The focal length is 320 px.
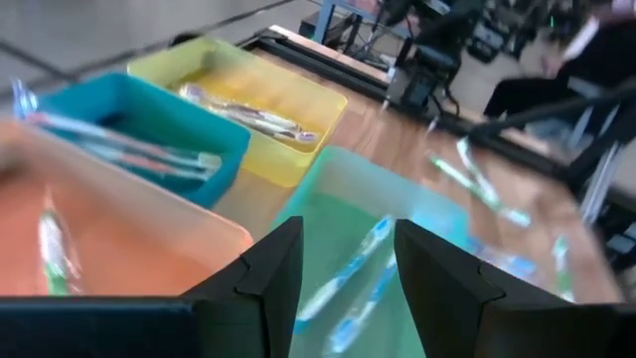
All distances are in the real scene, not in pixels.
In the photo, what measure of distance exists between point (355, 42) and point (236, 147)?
255.7cm

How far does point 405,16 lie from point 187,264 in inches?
14.69

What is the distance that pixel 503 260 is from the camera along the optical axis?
446mm

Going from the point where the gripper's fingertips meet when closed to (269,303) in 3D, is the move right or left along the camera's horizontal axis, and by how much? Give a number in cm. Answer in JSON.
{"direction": "left", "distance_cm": 2.0}

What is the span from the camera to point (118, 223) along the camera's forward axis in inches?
12.26

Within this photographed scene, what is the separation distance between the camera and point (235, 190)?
0.40 meters

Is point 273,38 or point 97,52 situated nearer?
point 273,38

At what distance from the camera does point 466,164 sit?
626mm

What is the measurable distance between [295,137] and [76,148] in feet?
0.89

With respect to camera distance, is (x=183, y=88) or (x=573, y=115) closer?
(x=183, y=88)

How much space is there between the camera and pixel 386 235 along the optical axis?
399 millimetres

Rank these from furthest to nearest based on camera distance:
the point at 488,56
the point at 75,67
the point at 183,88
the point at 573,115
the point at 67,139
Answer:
the point at 75,67, the point at 573,115, the point at 183,88, the point at 488,56, the point at 67,139

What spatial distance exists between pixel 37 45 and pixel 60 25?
0.41 metres

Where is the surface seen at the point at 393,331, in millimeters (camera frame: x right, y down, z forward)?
(73, 149, 319)

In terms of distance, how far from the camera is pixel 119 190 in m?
0.29

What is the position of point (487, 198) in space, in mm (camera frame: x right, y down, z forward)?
(286, 28, 547)

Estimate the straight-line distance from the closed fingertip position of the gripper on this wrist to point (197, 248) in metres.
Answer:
0.23

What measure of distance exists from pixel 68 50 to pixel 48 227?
2.60 metres

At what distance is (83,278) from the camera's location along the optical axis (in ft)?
0.88

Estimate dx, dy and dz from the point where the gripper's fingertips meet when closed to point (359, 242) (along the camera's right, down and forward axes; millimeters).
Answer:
(38, 54, 284)

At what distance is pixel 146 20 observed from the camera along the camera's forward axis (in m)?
2.91

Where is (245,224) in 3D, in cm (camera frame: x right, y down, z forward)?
(-8.3, 4.7, 36.3)

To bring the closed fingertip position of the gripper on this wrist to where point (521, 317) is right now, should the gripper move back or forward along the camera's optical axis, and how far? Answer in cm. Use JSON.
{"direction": "back", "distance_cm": 6.1}

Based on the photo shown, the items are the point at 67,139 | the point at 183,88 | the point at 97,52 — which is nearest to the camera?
the point at 67,139

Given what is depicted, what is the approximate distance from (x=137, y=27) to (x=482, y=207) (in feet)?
10.53

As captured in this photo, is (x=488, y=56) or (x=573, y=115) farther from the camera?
(x=573, y=115)

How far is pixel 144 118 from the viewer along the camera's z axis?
41.0 centimetres
